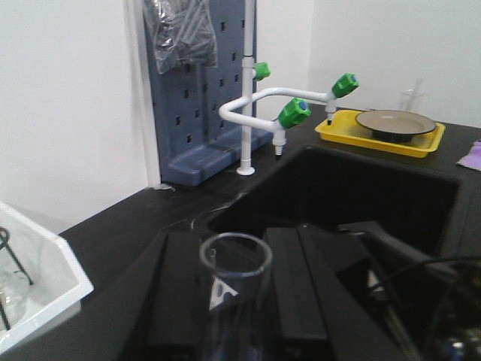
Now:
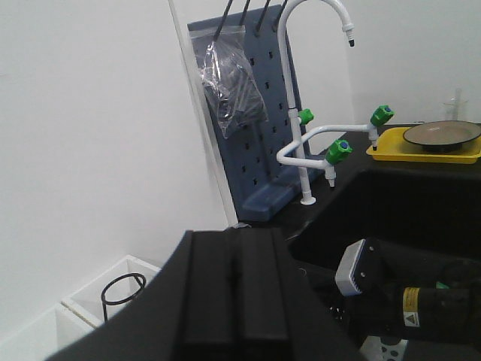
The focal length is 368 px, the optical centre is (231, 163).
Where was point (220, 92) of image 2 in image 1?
[163, 11]
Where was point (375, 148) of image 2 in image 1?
[329, 122]
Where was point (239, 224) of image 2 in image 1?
[161, 185]
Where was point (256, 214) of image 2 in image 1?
[184, 177]
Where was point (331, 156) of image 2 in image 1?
[285, 117]
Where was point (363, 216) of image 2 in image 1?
[299, 197]
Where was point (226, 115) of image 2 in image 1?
[166, 43]
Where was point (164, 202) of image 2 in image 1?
[64, 141]
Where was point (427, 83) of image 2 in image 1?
[388, 69]
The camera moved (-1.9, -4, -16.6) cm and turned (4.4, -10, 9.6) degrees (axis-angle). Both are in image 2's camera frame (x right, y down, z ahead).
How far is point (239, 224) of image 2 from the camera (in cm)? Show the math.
In image 1: (161, 185)
Lens distortion: small
Corrected for the turn = (161, 185) rotated by (-4.4, 10, -9.6) degrees = (232, 219)
Disparity in x = 232 - 239 = -7 px, too small to triangulate
Estimated depth ≈ 103.9 cm
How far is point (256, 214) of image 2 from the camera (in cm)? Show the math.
In image 1: (184, 177)
Lens distortion: small
Corrected for the turn = (184, 177) rotated by (-4.4, 10, -9.6) degrees = (253, 207)
Disparity in y = 207 - 214 = -7 px, too small to triangulate
Estimated depth ≈ 100.4 cm
